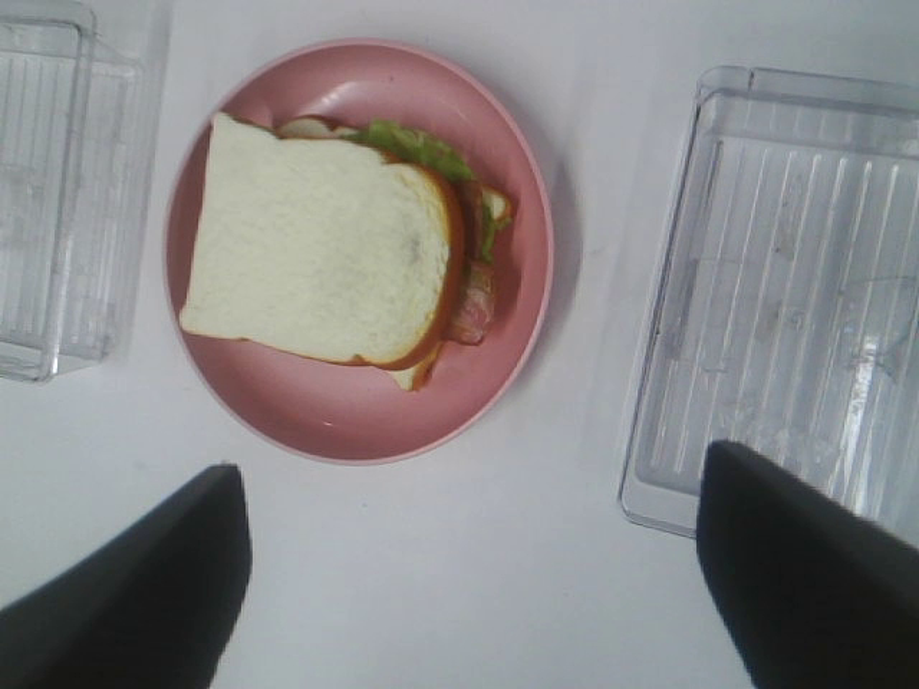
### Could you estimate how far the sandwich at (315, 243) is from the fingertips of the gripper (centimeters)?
~24.6 centimeters

